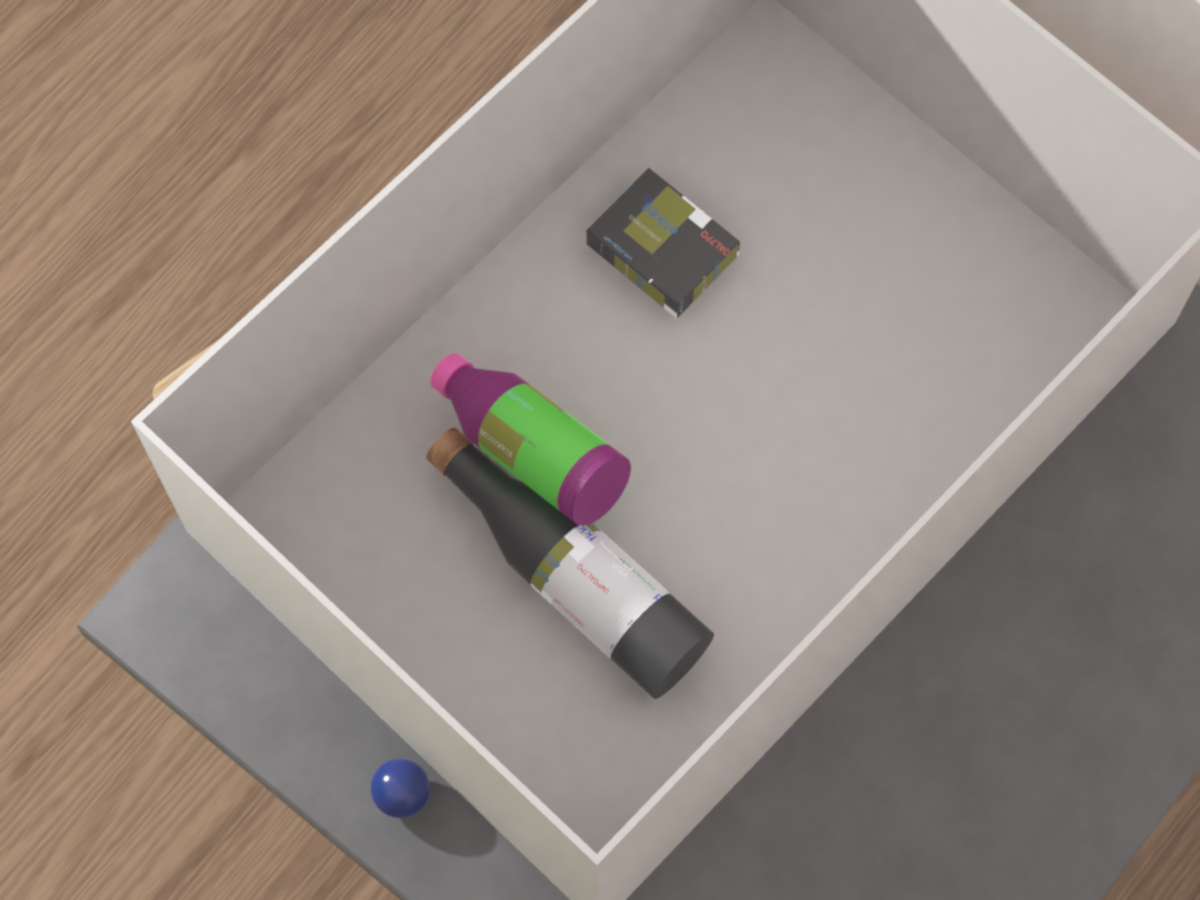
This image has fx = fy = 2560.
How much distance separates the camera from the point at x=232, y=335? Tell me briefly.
Looking through the camera, the point at x=232, y=335 is about 1.60 m away.
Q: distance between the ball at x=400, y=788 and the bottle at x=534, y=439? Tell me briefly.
The distance from the ball at x=400, y=788 to the bottle at x=534, y=439 is 0.25 m.
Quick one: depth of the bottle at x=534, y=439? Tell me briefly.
The camera sees the bottle at x=534, y=439 at a depth of 1.71 m.
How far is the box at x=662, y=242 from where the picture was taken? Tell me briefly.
The z-distance from the camera to the box at x=662, y=242 is 1.83 m.
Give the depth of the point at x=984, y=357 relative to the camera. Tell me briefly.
From the viewpoint of this photo, the point at x=984, y=357 is 1.83 m away.
